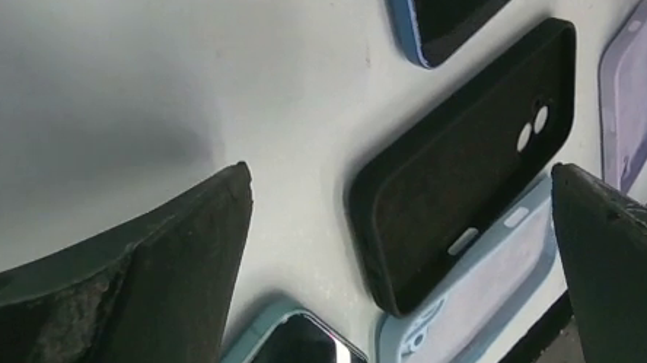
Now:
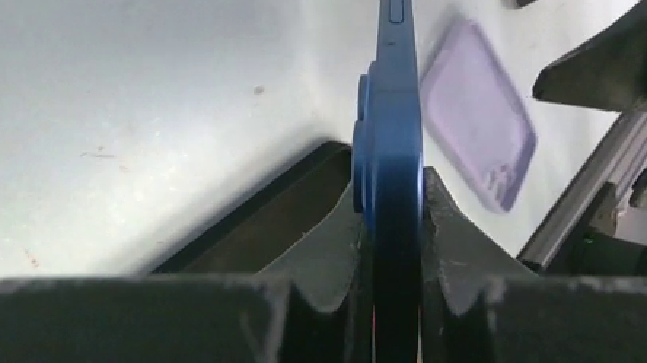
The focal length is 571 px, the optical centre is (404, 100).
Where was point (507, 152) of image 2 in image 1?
[632, 144]
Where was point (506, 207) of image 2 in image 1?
hidden
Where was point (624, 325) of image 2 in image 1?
on the gripper
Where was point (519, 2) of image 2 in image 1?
out of view
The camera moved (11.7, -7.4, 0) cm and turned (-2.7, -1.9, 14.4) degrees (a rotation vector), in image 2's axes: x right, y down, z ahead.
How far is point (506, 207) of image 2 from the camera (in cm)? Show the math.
Same point in image 1: hidden, so can't triangulate
Estimated depth ≈ 44.0 cm
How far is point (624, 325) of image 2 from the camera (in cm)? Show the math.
Same point in image 1: it moves with the camera, so can't triangulate
Estimated depth ≈ 3.2 cm
